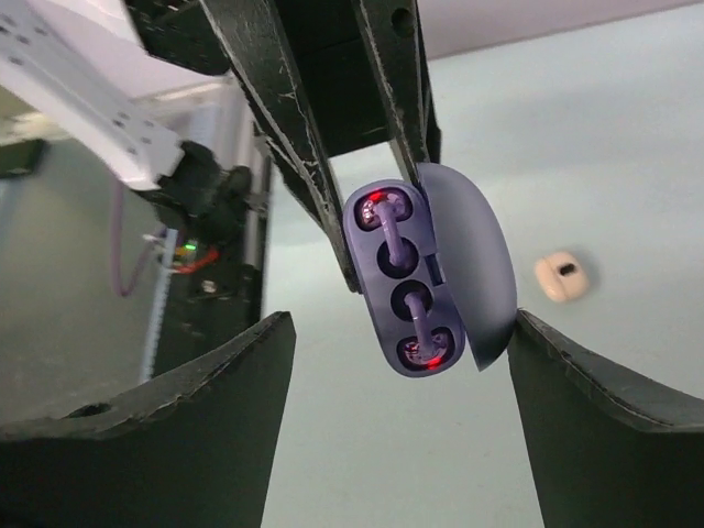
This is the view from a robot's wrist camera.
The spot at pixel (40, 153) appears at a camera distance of 87.4 centimetres.
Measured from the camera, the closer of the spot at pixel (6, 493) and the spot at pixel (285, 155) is the spot at pixel (6, 493).
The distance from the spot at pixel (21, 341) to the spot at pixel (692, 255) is 83.8 centimetres.
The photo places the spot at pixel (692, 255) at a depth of 46.0 centimetres.
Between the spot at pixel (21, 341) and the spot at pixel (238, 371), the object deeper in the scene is the spot at pixel (21, 341).
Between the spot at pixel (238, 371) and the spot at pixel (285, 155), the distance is 10.8 centimetres.
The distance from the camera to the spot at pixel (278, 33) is 15.8 centimetres.
